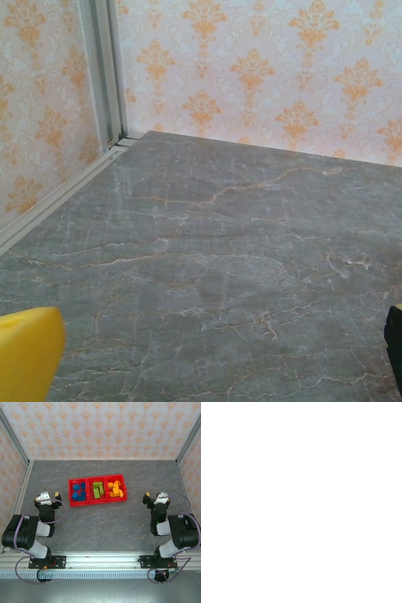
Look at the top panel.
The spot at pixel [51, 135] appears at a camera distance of 43 centimeters.
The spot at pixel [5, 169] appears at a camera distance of 37 centimeters.
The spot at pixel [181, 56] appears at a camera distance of 47 centimeters.
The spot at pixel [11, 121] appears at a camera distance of 37 centimeters.
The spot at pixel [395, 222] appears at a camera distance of 33 centimeters.
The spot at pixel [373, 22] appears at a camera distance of 38 centimeters.
